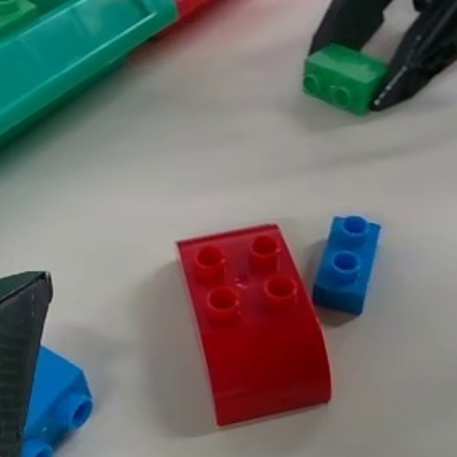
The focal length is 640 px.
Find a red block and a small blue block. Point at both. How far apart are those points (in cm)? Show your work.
Red block: at (262, 339), depth ≈ 16.7 cm
Small blue block: at (344, 272), depth ≈ 18.6 cm
Difference in the image plane ≈ 3.1 cm
Depth difference = 18.6 - 16.7 = 1.9 cm
Total distance = √(difference in the image plane² + depth difference²) = √(3.1² + 1.9²) = 3.6 cm
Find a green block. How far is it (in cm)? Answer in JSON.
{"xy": [341, 76], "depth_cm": 25.5}
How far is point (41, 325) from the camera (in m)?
0.10
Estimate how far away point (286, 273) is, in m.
0.18
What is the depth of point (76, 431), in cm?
16.7
